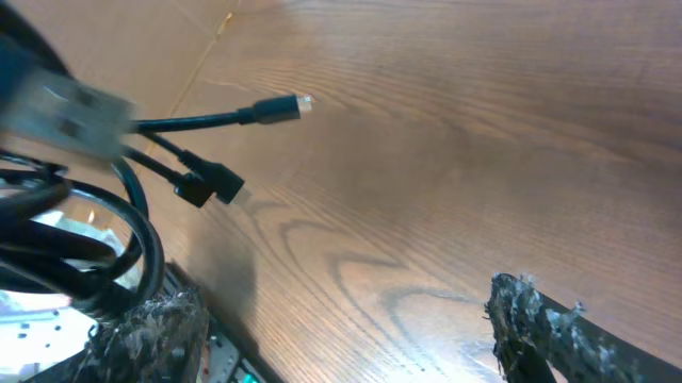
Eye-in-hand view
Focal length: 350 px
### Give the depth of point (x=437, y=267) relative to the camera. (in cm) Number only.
38.4

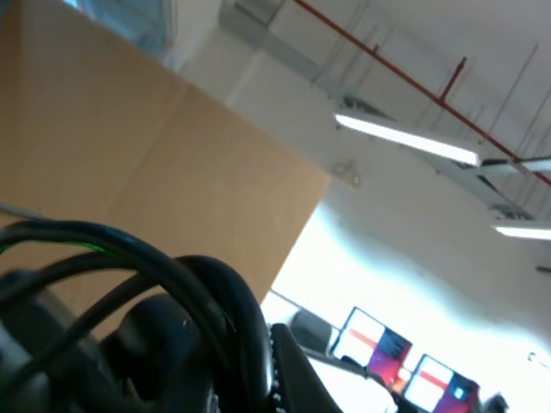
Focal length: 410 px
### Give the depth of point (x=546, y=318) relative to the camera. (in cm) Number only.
402.0

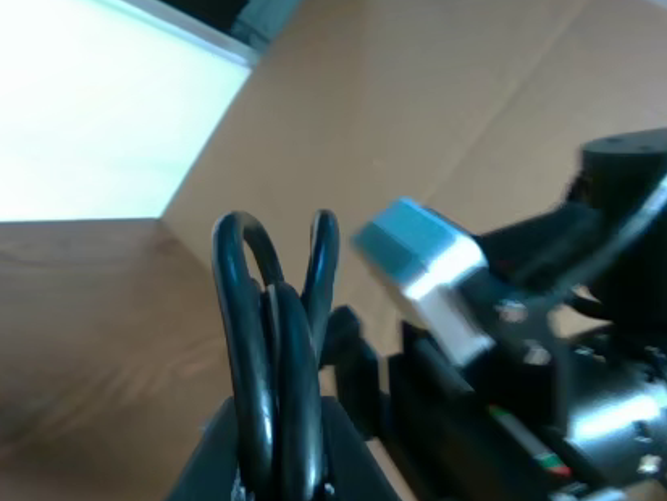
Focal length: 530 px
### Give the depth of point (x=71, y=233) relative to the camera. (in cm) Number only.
82.6

